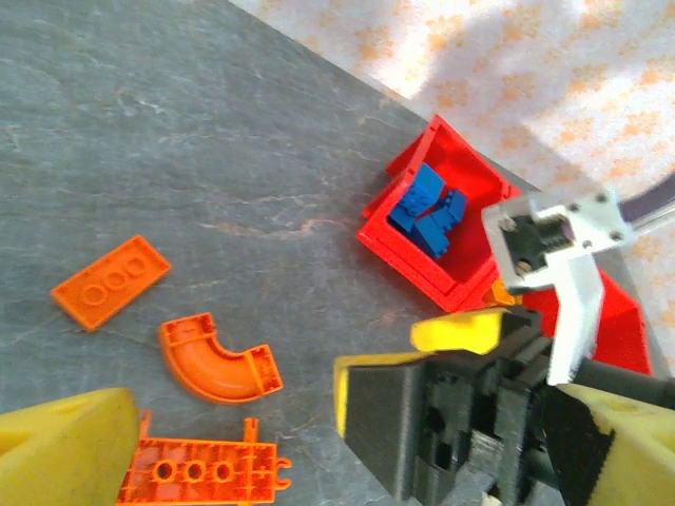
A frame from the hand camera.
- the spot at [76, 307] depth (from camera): 24.2 cm
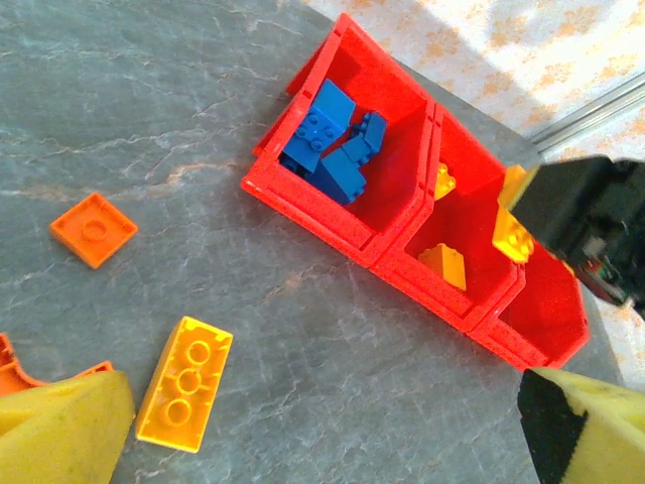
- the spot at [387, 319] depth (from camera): 34.6 cm
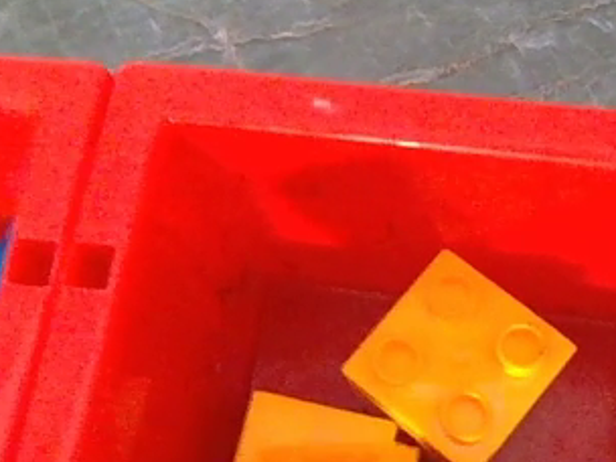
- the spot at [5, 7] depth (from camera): 24.6 cm
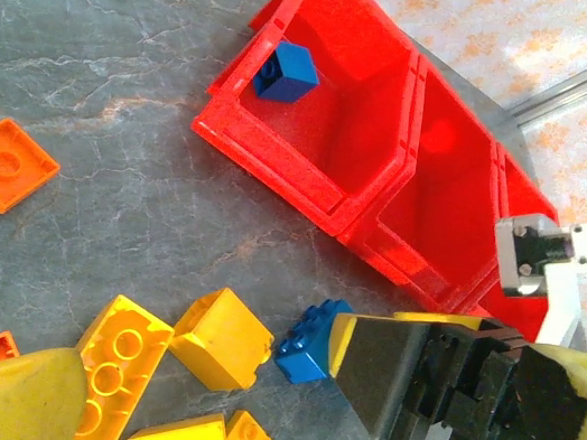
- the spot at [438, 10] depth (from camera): 57.5 cm
